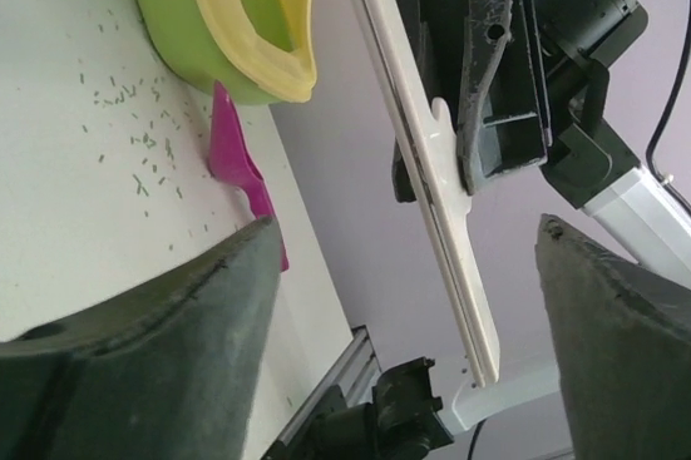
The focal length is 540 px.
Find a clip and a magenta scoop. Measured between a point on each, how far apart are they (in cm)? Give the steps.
Clip: pixel (430, 172), depth ≈ 16.5 cm
Magenta scoop: pixel (242, 172), depth ≈ 57.7 cm
Gap in the image plane ≈ 18.8 cm
Depth gap = 57.7 − 16.5 = 41.2 cm
Straight-line distance = √(gap in the image plane² + depth gap²) = √(18.8² + 41.2²) = 45.3 cm
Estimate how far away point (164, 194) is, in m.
0.487
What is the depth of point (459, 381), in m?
0.537
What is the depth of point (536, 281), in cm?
85.9
